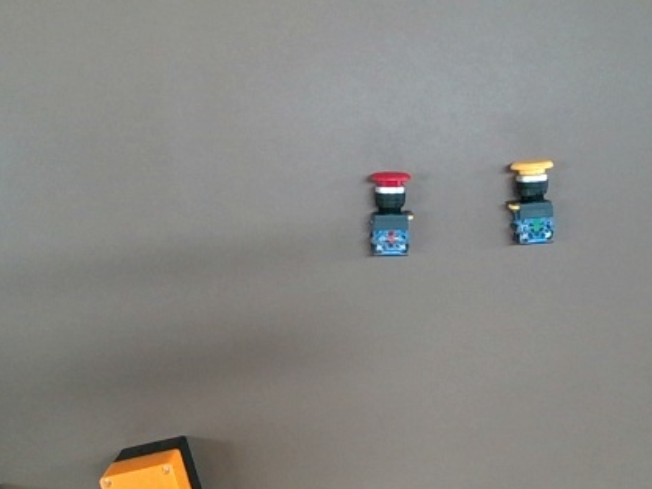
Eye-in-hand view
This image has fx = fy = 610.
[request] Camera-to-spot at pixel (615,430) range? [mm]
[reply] Around 619mm.
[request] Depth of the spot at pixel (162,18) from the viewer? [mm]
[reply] Around 574mm.
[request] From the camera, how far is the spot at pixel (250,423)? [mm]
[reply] Around 623mm.
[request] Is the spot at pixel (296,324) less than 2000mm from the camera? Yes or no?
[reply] Yes.
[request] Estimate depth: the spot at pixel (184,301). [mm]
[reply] Around 608mm.
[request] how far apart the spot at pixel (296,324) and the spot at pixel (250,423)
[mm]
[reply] Around 116mm.
